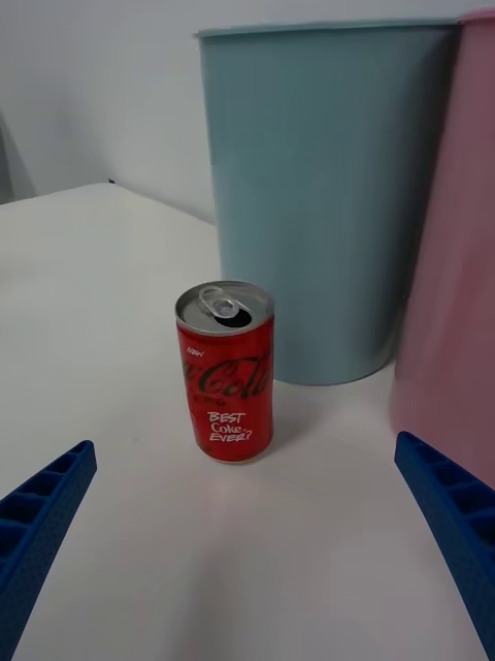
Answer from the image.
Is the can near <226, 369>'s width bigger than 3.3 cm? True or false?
true
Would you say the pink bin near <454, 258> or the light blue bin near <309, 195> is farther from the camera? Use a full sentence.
As for the pink bin near <454, 258> and the light blue bin near <309, 195>, the farther away is the light blue bin.
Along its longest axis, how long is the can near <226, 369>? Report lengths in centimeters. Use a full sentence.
Measured end to end, the can near <226, 369> is approximately 11.0 cm.
